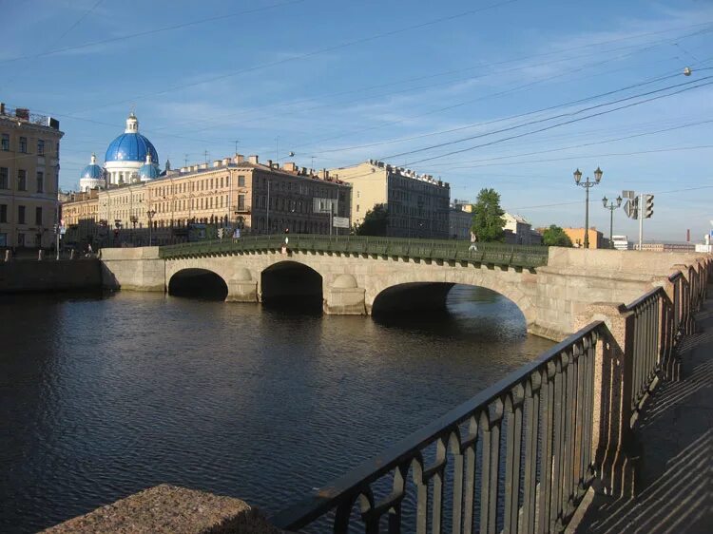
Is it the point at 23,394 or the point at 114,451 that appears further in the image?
the point at 23,394

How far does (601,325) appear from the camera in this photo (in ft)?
20.1

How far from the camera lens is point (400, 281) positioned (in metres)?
41.2

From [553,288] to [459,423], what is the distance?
94.3ft

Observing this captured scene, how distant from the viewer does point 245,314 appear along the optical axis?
42.7 metres

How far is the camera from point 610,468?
5910mm

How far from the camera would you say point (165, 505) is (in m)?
2.05

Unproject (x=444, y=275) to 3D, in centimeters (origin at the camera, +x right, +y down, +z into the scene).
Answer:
(500, 46, 3825)

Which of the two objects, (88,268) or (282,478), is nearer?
(282,478)

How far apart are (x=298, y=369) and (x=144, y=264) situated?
1599 inches

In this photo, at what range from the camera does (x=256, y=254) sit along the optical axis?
172 ft

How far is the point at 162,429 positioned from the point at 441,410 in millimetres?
7223

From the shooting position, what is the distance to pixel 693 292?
18.5 metres

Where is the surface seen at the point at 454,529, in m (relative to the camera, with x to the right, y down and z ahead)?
(0.53, 1.43, 3.66)

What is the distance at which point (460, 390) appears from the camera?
813 inches

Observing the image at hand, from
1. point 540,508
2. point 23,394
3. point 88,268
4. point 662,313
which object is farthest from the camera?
point 88,268

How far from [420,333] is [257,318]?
10882 mm

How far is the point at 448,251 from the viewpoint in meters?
37.3

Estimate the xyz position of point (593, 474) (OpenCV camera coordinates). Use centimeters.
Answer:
(217, 190, 616)

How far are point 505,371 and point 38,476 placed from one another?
15.7m

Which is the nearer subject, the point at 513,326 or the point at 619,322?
the point at 619,322

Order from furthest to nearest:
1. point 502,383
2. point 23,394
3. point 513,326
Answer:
point 513,326 → point 23,394 → point 502,383

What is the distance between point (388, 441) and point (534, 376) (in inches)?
437
